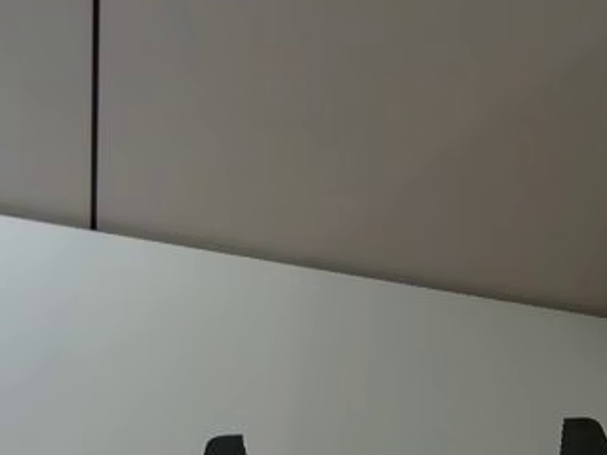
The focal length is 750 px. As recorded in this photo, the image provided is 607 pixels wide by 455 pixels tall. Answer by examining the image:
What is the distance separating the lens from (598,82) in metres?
0.468

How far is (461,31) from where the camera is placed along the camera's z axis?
461 millimetres

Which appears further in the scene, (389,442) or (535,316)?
(535,316)

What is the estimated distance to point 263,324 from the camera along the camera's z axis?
50.4 centimetres

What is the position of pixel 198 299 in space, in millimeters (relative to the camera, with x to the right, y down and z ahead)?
(-69, 49, 514)

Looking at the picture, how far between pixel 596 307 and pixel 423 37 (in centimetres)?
25.9

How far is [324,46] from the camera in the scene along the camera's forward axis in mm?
477

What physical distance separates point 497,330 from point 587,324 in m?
0.079

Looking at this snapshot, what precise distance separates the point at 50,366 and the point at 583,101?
368 mm

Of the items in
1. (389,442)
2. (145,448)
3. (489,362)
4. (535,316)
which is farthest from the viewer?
(535,316)

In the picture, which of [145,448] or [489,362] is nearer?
[145,448]

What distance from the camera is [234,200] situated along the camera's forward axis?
54.6 cm

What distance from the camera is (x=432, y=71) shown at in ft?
1.566

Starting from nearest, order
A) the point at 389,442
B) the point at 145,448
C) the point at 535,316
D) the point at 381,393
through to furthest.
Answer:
the point at 145,448, the point at 389,442, the point at 381,393, the point at 535,316

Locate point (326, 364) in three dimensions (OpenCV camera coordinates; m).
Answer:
(0.015, 0.089, 0.482)

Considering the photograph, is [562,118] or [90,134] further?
[90,134]

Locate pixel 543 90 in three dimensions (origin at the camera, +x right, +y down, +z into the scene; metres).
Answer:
(0.155, -0.089, 0.476)

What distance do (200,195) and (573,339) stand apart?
0.294 meters

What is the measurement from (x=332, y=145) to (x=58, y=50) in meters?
0.184

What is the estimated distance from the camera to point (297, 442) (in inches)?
16.83

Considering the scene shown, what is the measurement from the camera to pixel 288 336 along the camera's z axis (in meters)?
0.499

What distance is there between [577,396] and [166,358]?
27.3 cm

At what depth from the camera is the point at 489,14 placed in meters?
0.453
